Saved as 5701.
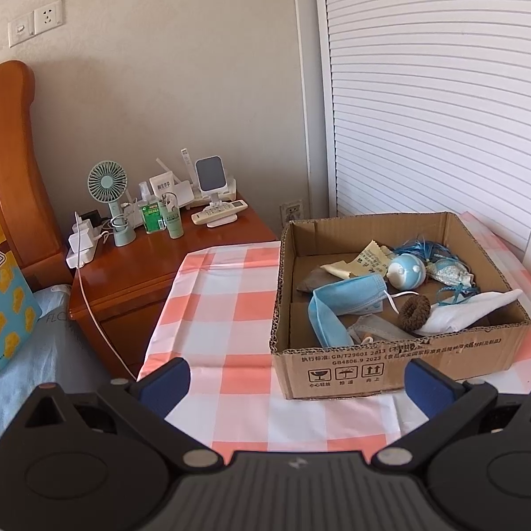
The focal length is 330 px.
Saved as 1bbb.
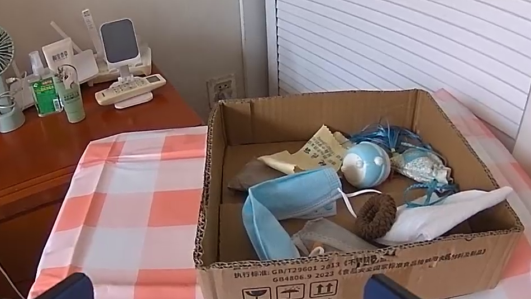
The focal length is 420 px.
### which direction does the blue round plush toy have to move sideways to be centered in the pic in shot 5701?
left

